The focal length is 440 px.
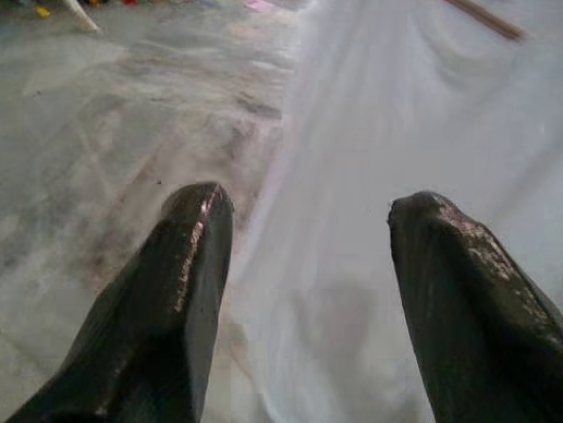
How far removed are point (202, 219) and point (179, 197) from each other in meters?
0.015

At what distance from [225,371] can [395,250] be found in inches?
30.80

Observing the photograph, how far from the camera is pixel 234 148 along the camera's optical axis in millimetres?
1270

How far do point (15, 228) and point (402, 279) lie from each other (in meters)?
1.086

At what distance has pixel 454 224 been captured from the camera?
0.259 ft

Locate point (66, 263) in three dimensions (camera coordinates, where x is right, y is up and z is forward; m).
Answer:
(-0.463, -0.112, 0.931)

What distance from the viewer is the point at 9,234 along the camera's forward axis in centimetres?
96.2

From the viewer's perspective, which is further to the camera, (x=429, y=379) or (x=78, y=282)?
(x=78, y=282)

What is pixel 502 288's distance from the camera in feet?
0.215

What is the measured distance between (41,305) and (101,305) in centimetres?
93.3

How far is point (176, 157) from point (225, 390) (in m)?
0.662

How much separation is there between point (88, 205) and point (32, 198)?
13.9 centimetres

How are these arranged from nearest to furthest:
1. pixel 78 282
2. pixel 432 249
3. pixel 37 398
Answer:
1. pixel 37 398
2. pixel 432 249
3. pixel 78 282

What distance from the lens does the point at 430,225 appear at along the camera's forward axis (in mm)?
80

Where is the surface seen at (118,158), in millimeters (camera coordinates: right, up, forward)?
(-448, 145, 1180)

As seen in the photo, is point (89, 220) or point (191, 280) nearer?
point (191, 280)

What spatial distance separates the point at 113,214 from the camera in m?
1.041

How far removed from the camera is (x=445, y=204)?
0.286 feet

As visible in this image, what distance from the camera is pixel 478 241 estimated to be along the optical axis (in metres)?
0.074

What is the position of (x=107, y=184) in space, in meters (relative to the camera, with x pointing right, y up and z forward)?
(-0.447, 0.068, 1.106)

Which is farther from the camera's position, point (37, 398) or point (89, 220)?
point (89, 220)

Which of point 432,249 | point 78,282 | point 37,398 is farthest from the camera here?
point 78,282

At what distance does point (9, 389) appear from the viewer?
75.9 cm
